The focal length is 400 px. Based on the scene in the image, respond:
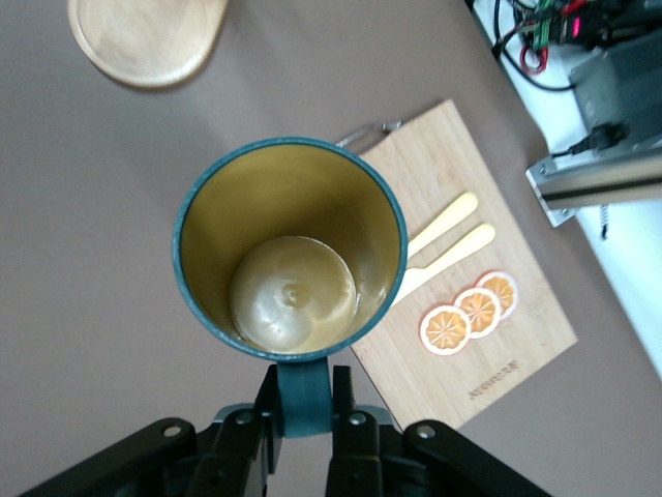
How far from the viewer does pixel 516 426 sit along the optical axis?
1.600 feet

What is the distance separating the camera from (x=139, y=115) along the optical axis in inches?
16.04

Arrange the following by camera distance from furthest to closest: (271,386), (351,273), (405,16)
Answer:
1. (405,16)
2. (351,273)
3. (271,386)

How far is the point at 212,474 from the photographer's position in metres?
0.087

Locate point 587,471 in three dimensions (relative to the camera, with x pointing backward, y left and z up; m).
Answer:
(-0.507, -0.322, -0.279)

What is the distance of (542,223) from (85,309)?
1.707 feet

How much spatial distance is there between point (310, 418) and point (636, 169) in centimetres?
37.4

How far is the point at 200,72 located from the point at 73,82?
0.122 metres

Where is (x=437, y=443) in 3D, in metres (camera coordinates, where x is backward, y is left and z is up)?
(-0.105, -0.027, -0.050)

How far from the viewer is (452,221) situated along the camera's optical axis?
445mm

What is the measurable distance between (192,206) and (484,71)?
44.5 cm

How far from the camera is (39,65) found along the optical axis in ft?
1.282

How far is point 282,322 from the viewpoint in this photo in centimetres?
20.5

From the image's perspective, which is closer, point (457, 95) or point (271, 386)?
point (271, 386)

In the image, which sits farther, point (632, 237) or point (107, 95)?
point (632, 237)

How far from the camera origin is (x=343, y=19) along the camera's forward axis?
442mm

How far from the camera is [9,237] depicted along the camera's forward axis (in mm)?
389

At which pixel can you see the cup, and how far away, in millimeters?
[290, 249], 222 millimeters
